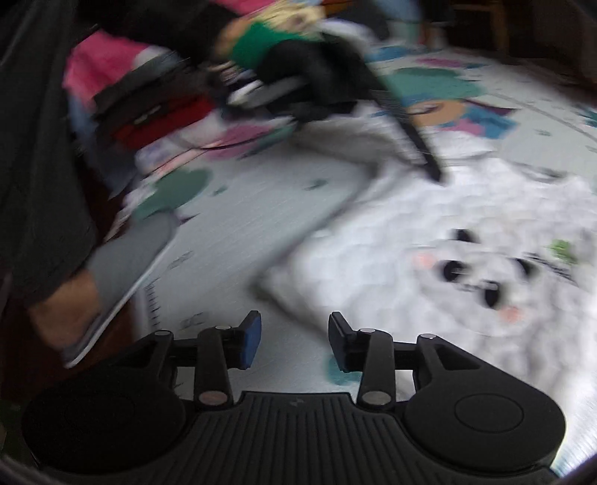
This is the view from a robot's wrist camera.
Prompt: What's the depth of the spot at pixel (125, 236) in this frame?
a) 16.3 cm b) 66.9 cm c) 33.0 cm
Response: c)

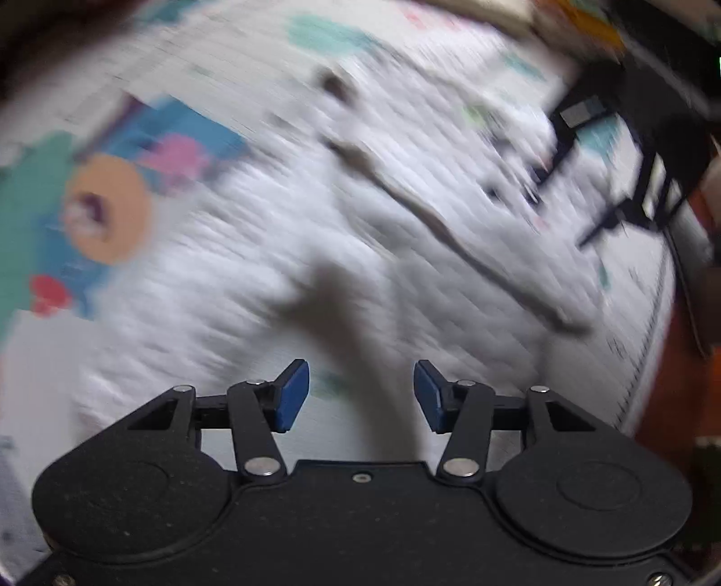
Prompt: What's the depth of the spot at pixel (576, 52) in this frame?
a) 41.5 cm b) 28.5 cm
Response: a)

